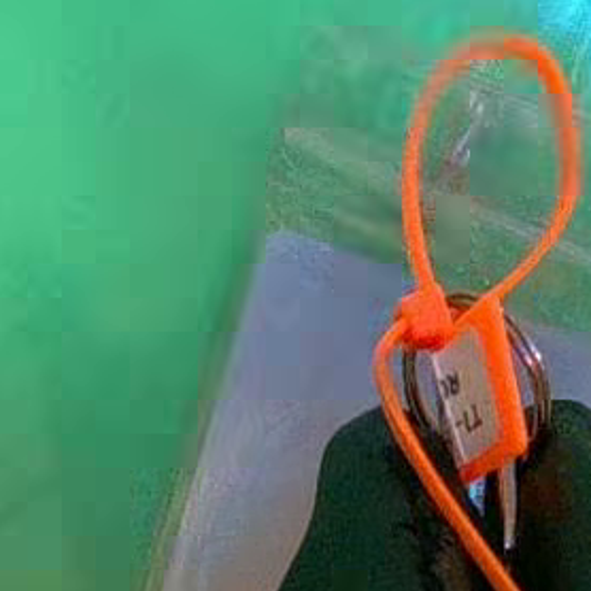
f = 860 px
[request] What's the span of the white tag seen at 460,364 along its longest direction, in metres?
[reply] 0.011
